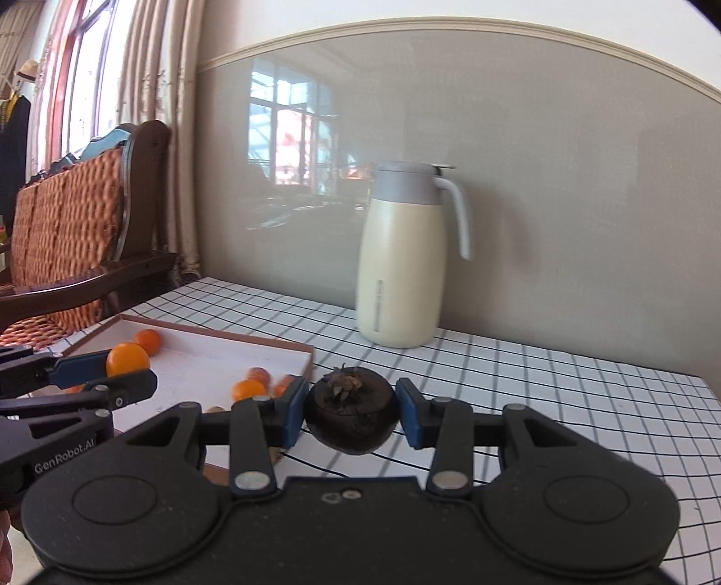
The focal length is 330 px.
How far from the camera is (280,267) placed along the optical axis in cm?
73.0

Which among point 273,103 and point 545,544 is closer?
point 545,544

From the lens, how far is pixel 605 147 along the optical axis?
0.393 meters

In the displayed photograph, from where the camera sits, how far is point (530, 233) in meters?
0.500

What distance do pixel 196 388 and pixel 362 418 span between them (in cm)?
33.5

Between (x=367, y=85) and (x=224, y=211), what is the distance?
44.3cm

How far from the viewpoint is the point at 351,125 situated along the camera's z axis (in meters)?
0.566

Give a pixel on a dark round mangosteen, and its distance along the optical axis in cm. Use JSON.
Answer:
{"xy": [353, 416], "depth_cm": 11.6}

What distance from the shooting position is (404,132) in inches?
20.98

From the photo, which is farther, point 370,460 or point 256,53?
point 256,53

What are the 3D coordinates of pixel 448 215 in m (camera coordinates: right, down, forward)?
(0.155, -0.146, 0.514)

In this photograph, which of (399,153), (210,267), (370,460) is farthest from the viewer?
(210,267)

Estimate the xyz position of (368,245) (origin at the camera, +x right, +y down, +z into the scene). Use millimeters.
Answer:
(24, -90, 488)

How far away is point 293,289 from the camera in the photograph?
2.399 feet

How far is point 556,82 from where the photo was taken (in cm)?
39.1

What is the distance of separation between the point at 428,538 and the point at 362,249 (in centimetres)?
47.6

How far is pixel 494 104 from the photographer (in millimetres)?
453

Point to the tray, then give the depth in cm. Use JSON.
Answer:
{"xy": [216, 335], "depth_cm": 43.4}

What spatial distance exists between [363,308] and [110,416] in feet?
1.394
